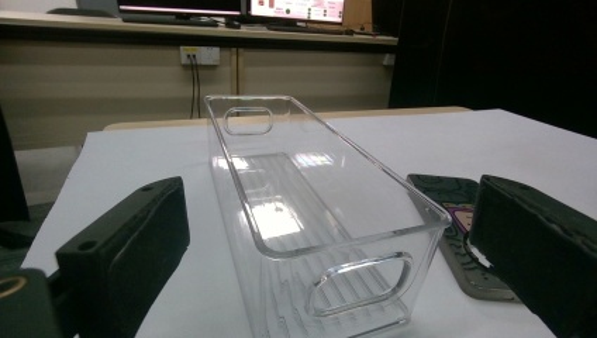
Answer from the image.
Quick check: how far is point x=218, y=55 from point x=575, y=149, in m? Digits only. 1.35
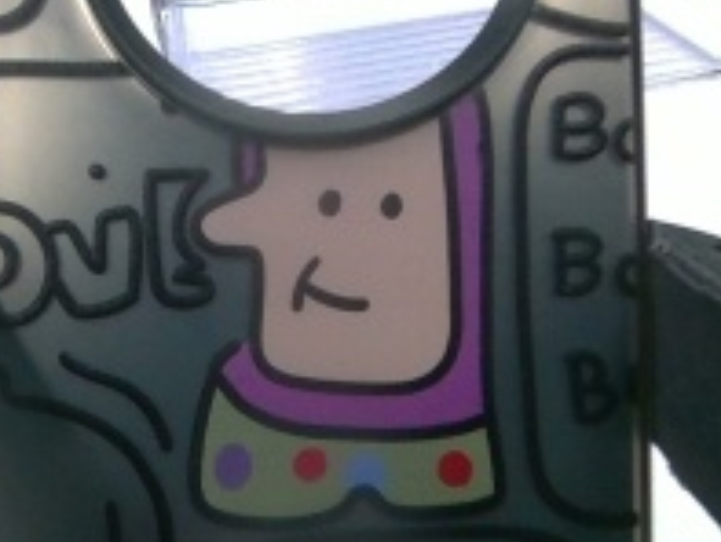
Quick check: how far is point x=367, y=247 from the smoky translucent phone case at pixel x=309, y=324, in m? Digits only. 0.01
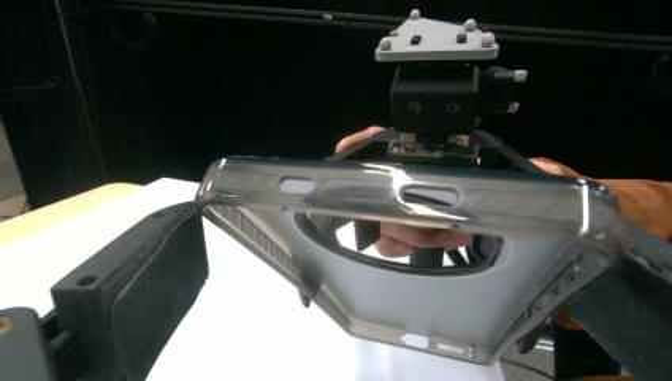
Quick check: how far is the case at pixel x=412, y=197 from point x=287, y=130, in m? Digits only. 1.28
